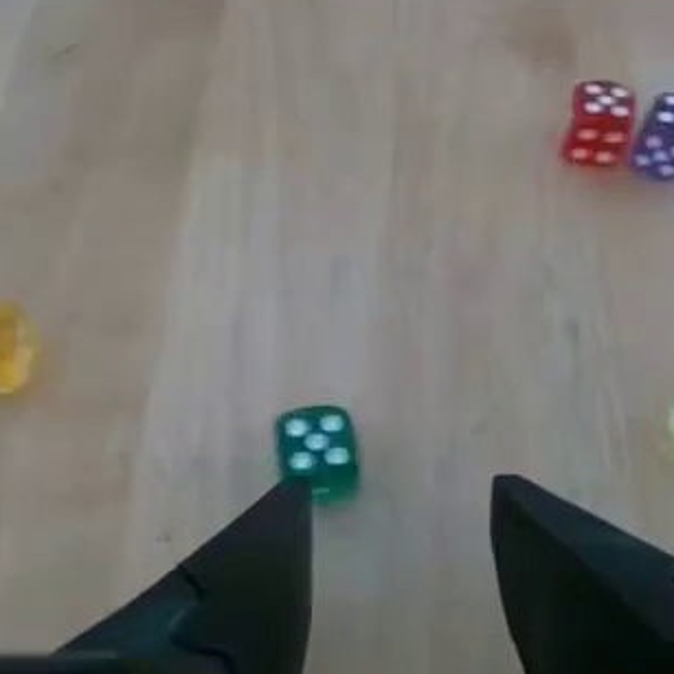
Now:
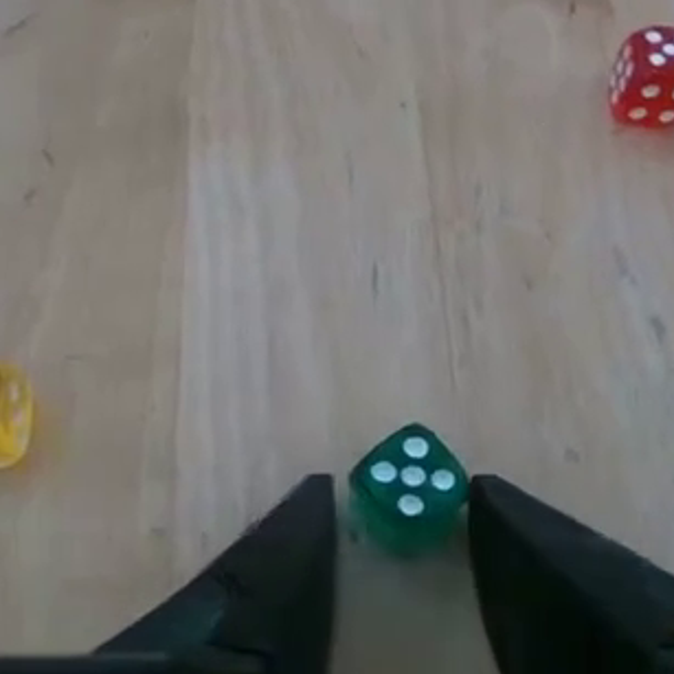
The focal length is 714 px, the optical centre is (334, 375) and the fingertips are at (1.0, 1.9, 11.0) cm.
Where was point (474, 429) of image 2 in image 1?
[399, 403]
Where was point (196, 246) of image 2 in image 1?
[190, 237]
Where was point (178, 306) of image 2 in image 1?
[168, 283]
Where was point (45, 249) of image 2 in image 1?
[64, 229]
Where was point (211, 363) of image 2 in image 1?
[190, 330]
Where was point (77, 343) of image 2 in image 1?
[80, 303]
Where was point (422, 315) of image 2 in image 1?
[374, 308]
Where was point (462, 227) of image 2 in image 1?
[417, 239]
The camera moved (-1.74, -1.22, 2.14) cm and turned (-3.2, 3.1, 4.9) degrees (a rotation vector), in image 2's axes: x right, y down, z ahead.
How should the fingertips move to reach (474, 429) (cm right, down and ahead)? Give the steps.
Same point in image 1: (399, 403)
Lens distortion: small
Without the rotation = (399, 403) rotated by (3.2, -3.1, -4.9) degrees = (361, 359)
Disparity in x = 361 - 474 = -113 px
Pixels from centre = 361 - 334 = 27 px
Depth = (focal length * move right - pixels from centre * move ahead) / disparity = (714 * (-1.74) - 27 * 2.14) / (-113) = (-1242.36 - 57.78) / (-113) = -1300.14 / (-113) = 11.5 cm
Right of the camera = (x - centre x) * depth / focal length = (474 - 334) * 11.5 / 714 = 2.3 cm
Down from the camera = (y - centre y) * depth / focal length = (429 - 375) * 11.5 / 714 = 0.9 cm
From the fingertips = (right, down, depth) - fingertips = (2.3, 0.9, 11.5) - (1.0, 1.9, 11.0) = (1.3, -1.0, 0.5) cm
Would the fingertips close on that exact spot? maybe
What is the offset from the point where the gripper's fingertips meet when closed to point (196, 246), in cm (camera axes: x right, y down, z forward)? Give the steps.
Same point in image 1: (190, 237)
Lens distortion: small
Without the rotation = (190, 237) rotated by (3.2, -3.1, -4.9) degrees = (134, 208)
Disparity in x = 134 - 196 = -62 px
Pixels from centre = 134 - 334 = -200 px
Depth = (focal length * move right - pixels from centre * move ahead) / disparity = (714 * (-1.74) - (-200) * 2.14) / (-62) = (-1242.36 - (-428)) / (-62) = -814.36 / (-62) = 13.1 cm
Right of the camera = (x - centre x) * depth / focal length = (196 - 334) * 13.1 / 714 = -2.5 cm
Down from the camera = (y - centre y) * depth / focal length = (246 - 375) * 13.1 / 714 = -2.4 cm
From the fingertips = (right, down, depth) - fingertips = (-2.5, -2.4, 13.1) - (1.0, 1.9, 11.0) = (-3.5, -4.3, 2.1) cm
Would the fingertips close on that exact spot? no
